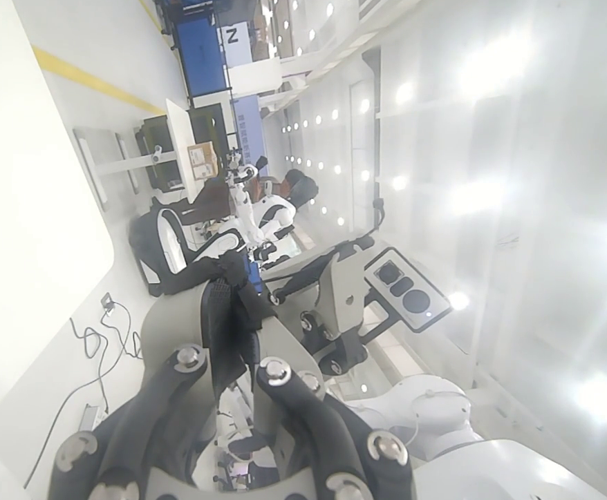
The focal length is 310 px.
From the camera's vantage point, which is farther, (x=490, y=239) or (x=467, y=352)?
(x=467, y=352)

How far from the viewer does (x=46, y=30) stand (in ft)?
5.558

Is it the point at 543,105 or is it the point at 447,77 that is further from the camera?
the point at 447,77

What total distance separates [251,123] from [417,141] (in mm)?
3148

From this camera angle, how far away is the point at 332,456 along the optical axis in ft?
0.221

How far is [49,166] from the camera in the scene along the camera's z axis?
1.371 feet

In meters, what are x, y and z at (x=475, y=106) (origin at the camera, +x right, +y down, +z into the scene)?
(2.165, -1.830, 4.977)

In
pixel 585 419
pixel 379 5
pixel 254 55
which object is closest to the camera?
pixel 585 419

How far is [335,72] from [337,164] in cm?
183.6

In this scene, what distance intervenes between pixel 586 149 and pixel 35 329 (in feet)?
15.986

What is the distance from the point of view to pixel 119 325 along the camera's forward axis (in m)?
1.745

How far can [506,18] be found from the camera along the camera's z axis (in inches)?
181.75

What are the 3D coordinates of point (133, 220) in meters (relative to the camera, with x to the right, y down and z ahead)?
(-1.430, -0.244, 2.394)

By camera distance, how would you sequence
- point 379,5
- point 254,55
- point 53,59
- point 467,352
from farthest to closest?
point 254,55 > point 379,5 > point 467,352 > point 53,59

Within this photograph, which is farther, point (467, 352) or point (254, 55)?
point (254, 55)

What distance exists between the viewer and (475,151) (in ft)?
16.413

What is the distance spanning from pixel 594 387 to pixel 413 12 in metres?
5.691

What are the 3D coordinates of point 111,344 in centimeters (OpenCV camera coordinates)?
(-115.2, 56.6, 159.5)

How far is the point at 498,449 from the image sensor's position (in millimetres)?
422

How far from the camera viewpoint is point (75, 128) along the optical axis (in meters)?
1.752

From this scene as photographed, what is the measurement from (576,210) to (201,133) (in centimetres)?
398.5

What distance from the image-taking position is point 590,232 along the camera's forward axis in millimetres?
3948

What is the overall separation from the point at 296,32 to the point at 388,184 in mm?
3680
